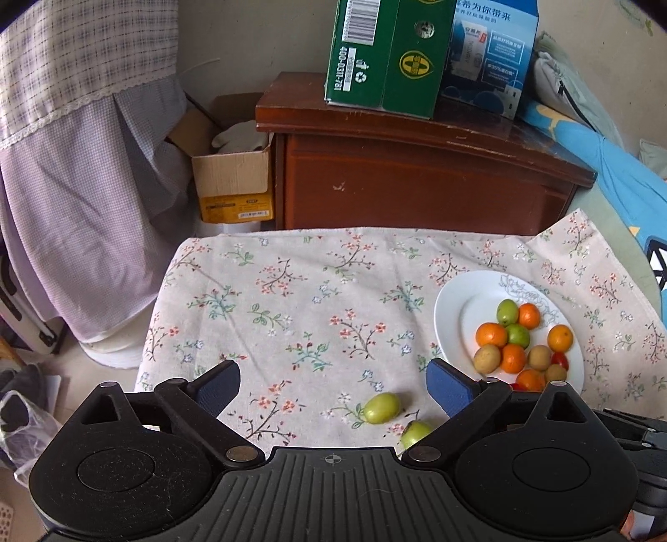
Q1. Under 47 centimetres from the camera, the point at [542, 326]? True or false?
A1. true

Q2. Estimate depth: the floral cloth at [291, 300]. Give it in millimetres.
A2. around 319 millimetres

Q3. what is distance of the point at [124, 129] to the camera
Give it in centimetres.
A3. around 31.1 centimetres

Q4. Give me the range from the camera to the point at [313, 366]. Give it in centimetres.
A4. around 26.9 centimetres

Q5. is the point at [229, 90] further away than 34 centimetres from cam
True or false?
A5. true

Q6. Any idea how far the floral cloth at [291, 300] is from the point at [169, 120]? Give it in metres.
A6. around 0.364 metres

